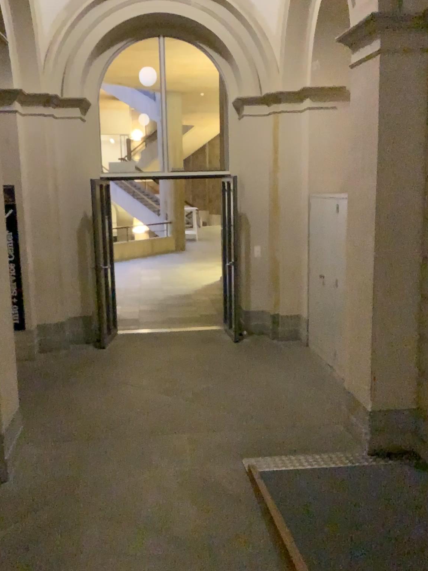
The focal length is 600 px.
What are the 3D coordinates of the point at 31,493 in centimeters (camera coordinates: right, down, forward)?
(-122, 139, 402)

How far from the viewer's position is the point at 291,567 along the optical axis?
3.00 metres

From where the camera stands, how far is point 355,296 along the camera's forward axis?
4587 millimetres

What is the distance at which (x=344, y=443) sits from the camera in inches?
185

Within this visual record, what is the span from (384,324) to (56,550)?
8.69ft

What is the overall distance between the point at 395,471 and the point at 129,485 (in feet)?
5.99

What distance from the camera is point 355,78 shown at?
4.31 m

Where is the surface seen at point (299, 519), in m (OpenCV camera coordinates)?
(0.50, 1.36, 3.55)

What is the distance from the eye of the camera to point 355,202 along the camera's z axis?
4463mm

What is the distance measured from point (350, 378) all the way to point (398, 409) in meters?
0.47

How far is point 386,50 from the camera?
4105 mm

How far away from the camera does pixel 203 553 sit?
3.38 metres

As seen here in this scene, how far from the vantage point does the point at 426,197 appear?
169 inches

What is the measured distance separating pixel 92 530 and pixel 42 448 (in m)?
1.25

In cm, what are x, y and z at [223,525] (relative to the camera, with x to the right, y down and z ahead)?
(5, 144, 365)

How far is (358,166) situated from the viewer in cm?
438
